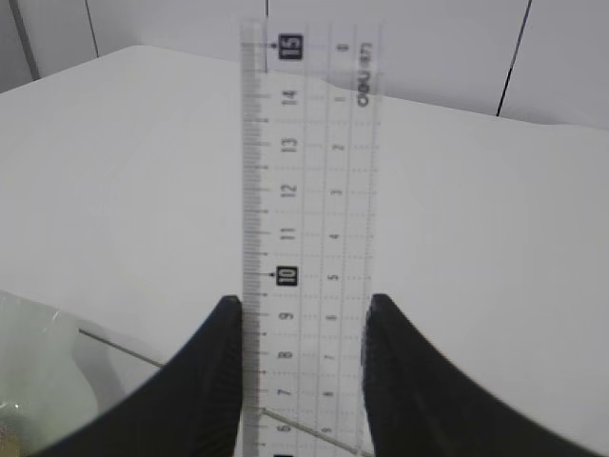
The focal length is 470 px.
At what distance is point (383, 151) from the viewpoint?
601mm

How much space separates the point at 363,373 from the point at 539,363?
0.28 meters

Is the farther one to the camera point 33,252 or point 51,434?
point 33,252

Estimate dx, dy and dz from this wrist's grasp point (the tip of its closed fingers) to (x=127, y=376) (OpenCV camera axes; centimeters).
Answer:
(-12.2, 8.9, 20.3)

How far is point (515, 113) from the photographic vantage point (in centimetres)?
70.1

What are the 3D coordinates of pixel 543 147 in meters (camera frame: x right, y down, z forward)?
(0.312, -0.084, 0.619)

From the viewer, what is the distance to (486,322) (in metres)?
0.37

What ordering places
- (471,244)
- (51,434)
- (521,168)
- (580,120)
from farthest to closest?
(580,120) → (521,168) → (471,244) → (51,434)

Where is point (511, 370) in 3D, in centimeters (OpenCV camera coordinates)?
(14.6, 11.4, 33.6)

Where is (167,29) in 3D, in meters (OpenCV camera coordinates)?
(-0.260, -0.340, 0.885)

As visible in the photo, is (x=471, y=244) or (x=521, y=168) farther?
(x=521, y=168)

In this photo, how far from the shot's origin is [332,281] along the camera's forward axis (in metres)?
0.12

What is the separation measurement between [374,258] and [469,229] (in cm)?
11.1

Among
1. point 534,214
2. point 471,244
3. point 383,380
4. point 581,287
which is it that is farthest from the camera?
point 534,214

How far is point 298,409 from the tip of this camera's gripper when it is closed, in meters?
0.03

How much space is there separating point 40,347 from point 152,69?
64.0 cm

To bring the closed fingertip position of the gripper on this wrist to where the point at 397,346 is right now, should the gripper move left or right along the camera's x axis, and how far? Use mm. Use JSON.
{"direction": "right", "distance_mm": 19}

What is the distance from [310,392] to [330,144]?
6.4 centimetres

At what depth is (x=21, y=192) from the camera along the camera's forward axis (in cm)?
50.6

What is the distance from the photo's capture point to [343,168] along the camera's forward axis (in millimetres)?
109

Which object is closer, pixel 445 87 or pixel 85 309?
pixel 85 309

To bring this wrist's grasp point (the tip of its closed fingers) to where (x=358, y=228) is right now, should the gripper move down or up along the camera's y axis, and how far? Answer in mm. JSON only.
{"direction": "up", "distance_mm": 21}

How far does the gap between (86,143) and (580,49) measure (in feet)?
2.15

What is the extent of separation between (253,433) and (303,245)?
0.05 meters

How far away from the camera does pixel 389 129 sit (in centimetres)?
65.3

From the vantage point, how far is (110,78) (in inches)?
30.88

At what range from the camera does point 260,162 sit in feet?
0.36
